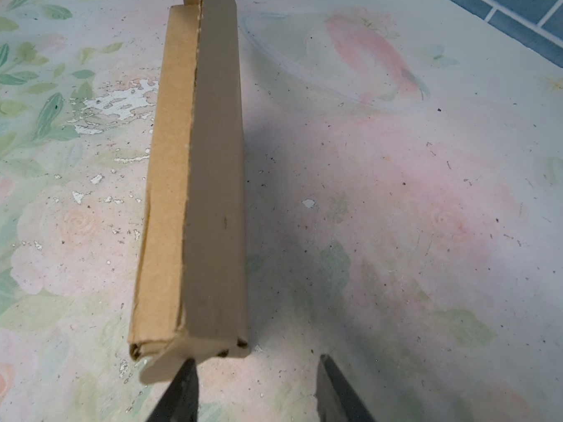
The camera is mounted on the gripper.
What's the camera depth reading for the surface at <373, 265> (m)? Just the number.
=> 0.276
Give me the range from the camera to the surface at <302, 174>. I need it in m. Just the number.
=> 0.309
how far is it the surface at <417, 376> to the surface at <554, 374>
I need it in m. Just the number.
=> 0.117
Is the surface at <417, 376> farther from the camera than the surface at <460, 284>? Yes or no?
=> No.
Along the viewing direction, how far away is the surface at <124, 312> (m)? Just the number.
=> 0.233
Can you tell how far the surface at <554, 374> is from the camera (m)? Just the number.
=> 0.257
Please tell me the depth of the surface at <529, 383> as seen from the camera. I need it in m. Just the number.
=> 0.251
